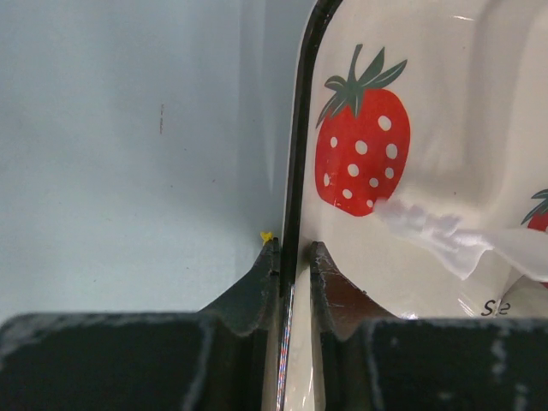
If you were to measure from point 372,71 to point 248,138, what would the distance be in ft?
0.165

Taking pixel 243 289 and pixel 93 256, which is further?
pixel 93 256

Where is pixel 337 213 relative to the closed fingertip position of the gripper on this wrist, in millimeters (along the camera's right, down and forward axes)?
(16, -16, 1)

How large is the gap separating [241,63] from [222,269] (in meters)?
0.078

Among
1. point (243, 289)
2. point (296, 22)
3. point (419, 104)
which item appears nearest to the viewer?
point (243, 289)

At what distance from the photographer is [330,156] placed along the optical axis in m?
0.139

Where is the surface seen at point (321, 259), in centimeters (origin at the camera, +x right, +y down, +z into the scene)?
(1.6, 1.8, 12.0)

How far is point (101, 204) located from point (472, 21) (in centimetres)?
14.8

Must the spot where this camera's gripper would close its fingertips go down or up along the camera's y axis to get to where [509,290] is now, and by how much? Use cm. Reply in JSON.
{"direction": "down", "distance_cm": 2.8}

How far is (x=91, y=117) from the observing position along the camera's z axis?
0.385 ft

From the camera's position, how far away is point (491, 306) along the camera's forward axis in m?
0.194

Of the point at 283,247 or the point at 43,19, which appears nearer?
the point at 43,19

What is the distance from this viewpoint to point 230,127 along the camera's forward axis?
0.419 feet

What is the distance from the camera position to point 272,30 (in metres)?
0.118

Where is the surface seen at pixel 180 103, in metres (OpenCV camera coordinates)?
(-0.030, -0.033, 0.121)

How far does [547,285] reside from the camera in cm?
18.7

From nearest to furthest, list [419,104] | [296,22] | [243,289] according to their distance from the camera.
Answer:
[243,289]
[296,22]
[419,104]

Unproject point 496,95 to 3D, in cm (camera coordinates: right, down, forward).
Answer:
(9.3, -4.6, 14.6)

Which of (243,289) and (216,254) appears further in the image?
(216,254)

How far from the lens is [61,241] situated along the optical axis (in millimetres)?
131

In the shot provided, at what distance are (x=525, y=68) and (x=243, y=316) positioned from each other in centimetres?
15.3

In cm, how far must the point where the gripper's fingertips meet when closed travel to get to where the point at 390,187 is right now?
4.7

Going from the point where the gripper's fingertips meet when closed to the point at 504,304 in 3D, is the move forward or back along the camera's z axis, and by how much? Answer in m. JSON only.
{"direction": "forward", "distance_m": 0.044}

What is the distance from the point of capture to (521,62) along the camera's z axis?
143mm

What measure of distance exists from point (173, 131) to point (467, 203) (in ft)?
0.433

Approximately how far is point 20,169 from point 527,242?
22.1cm

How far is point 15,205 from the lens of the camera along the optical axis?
123mm
